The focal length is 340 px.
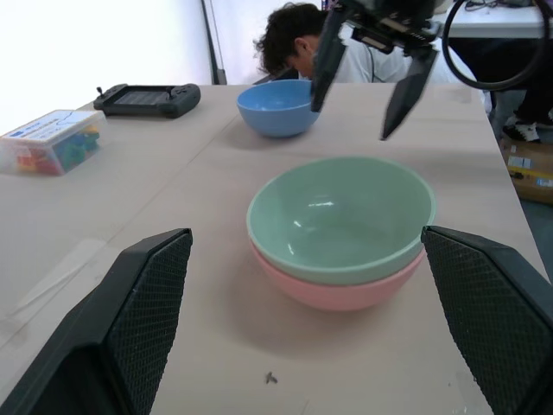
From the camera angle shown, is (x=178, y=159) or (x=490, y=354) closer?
(x=490, y=354)

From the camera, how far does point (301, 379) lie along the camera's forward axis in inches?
8.58

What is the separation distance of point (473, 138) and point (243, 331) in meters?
0.386

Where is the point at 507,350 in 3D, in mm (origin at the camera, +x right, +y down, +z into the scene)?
(45, 28, 66)

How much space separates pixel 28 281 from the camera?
0.324m

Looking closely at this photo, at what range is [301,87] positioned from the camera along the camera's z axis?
0.535m

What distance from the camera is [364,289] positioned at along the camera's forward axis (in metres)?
0.205

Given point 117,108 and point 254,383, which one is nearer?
point 254,383

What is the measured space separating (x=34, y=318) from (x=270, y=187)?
0.752ft

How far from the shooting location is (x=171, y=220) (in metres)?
0.374

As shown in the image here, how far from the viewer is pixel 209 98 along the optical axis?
713mm

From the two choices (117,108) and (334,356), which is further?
(117,108)

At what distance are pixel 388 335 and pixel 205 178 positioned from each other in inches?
11.52

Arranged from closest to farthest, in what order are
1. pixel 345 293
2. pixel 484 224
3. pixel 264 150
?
1. pixel 345 293
2. pixel 484 224
3. pixel 264 150

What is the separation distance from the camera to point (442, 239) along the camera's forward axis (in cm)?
9.0

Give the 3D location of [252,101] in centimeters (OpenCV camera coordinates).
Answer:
(-3.6, -17.0, 54.4)

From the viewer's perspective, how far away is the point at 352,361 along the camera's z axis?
0.222m

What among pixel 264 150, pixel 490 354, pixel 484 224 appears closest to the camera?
pixel 490 354

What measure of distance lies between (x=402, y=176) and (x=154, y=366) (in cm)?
23.4

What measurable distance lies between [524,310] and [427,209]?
184mm

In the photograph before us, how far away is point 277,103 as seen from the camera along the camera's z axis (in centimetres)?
55.5

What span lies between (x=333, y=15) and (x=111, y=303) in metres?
0.263

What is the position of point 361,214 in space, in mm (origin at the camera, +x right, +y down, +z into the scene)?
(77, 6, 305)
